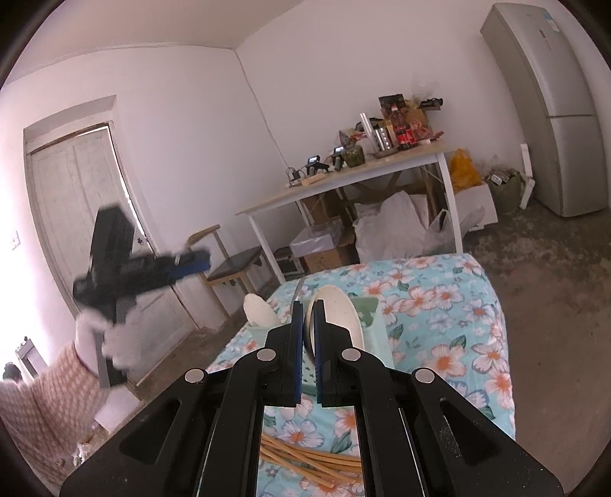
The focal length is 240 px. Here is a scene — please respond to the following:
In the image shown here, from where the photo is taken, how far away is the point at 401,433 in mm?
45

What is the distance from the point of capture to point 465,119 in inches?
56.43

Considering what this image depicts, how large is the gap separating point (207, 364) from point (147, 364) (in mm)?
649

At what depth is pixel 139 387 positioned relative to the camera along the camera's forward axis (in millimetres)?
1232

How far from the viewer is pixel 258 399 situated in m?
0.06

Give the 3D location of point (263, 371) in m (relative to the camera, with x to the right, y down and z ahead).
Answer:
(-0.017, 0.042, 0.074)

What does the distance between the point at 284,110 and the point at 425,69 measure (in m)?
1.51

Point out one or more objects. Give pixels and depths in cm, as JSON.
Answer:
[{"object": "organizer", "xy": [372, 325], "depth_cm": 22.7}, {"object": "white ceramic spoon", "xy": [340, 317], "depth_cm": 12.6}, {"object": "chair", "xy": [233, 268], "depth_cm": 153.3}]

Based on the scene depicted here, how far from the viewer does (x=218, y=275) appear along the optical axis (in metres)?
1.54

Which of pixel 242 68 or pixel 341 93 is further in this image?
pixel 242 68

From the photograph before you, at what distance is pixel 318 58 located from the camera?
5.674 ft

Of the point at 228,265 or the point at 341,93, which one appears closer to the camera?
the point at 228,265

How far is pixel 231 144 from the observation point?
203.0cm

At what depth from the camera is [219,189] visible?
1889 millimetres

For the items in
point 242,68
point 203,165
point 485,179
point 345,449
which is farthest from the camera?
point 242,68

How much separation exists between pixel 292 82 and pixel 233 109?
68.8 cm

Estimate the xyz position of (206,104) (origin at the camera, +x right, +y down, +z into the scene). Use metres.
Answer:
(-1.038, -1.458, 1.807)

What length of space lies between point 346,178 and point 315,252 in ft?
1.98
